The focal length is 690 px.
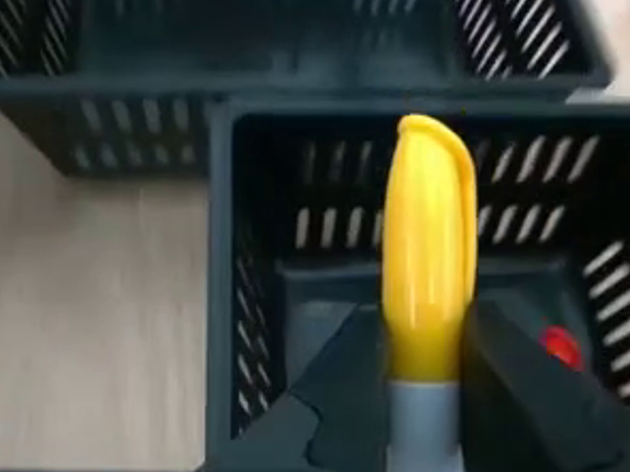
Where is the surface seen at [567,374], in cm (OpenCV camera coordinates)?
(2.9, 1.6, 7.9)

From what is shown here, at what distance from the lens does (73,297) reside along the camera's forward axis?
18.2 cm

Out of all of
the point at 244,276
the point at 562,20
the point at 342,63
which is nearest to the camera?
the point at 244,276

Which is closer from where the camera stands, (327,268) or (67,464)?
(67,464)

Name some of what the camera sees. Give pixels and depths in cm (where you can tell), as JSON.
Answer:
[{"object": "yellow-capped marker", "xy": [428, 263], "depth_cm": 9.8}, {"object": "red-capped marker", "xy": [562, 344]}]

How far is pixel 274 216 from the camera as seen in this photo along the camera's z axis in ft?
0.569

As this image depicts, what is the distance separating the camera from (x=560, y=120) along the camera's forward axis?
0.157m

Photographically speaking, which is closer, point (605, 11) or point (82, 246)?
point (82, 246)

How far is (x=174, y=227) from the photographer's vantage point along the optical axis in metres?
0.194

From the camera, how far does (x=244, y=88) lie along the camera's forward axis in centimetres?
15.5

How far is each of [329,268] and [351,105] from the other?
0.053 meters

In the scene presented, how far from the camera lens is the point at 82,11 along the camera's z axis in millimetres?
226

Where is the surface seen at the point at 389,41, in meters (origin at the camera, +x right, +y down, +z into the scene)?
(0.026, -0.066, 0.233)

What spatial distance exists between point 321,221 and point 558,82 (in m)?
0.068

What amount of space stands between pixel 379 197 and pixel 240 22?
0.313 ft

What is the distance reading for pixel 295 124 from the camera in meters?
0.151

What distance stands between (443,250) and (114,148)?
109mm

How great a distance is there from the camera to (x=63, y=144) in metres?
0.175
